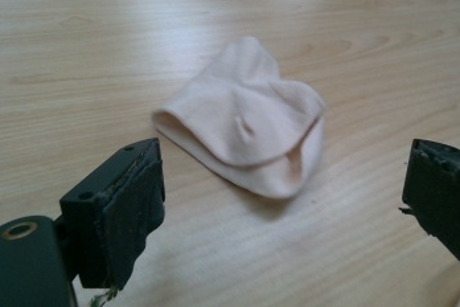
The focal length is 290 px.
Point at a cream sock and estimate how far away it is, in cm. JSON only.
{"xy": [242, 118], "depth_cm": 15.4}
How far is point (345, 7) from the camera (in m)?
0.303
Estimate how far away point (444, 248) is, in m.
0.155
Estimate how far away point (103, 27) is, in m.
0.209
